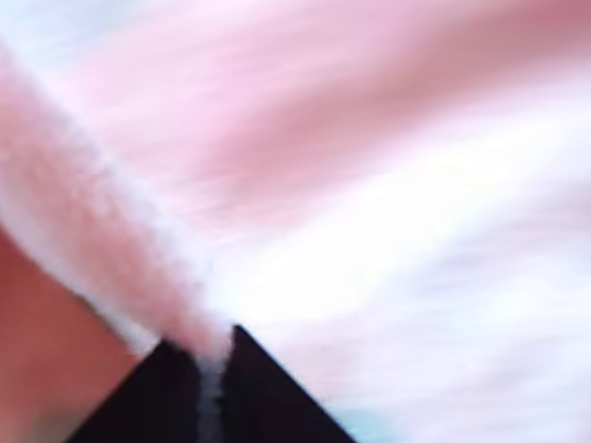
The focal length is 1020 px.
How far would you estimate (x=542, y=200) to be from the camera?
231 millimetres

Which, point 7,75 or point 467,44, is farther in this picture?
point 467,44

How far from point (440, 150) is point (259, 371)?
0.12 m

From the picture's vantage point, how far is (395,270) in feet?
0.72

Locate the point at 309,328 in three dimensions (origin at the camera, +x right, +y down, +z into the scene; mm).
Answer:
(3, 22, 214)

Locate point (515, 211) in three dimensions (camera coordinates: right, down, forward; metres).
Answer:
(0.047, -0.002, 0.229)

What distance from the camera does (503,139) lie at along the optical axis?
9.05 inches

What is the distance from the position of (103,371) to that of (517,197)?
97 millimetres

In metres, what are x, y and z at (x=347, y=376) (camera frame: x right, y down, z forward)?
(0.010, 0.032, 0.216)

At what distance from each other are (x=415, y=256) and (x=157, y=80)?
6.6 cm

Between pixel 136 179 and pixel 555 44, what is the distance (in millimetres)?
101

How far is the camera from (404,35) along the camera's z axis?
225 mm

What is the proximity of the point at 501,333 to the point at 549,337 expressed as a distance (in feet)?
0.04

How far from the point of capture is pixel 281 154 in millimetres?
214

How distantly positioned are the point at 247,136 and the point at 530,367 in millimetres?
79

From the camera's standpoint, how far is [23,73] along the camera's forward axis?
0.20 m

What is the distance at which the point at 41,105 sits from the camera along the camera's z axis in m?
0.20

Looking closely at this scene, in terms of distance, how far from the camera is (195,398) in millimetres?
115

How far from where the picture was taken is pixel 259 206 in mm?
212
